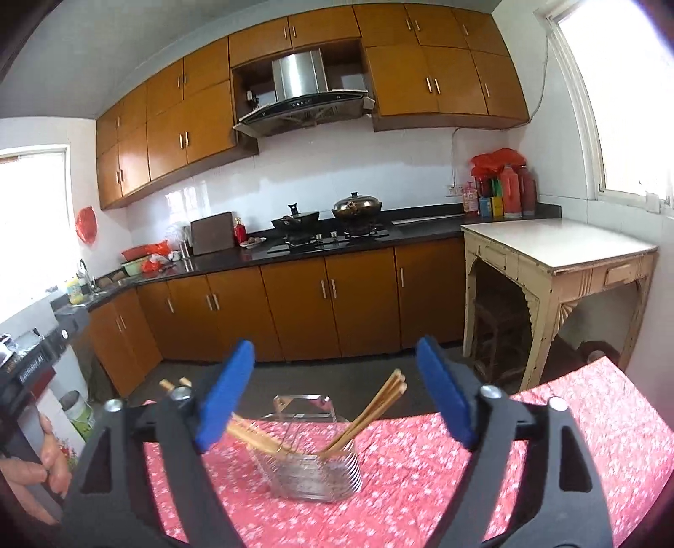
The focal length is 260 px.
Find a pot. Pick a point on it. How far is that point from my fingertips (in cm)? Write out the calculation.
Where the fingertips would meet: at (338, 346), depth ≈ 12.9 cm
Pot: at (354, 206), depth ≈ 145.9 cm
Ahead = object depth - fingertip depth = 145.9 - 12.9 = 133.0 cm
Right of the fingertips ≈ 10.4 cm
Down from the fingertips ≈ -43.3 cm
Total distance = √(ahead² + right² + down²) = √(133.0² + 10.4² + (-43.3)²) = 140.3 cm
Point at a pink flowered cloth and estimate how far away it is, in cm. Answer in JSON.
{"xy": [413, 465], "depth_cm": 31.5}
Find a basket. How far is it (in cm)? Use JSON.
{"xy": [316, 478], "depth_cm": 27.0}
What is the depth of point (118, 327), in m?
1.30
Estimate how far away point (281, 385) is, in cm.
142.9
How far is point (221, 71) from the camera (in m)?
1.22
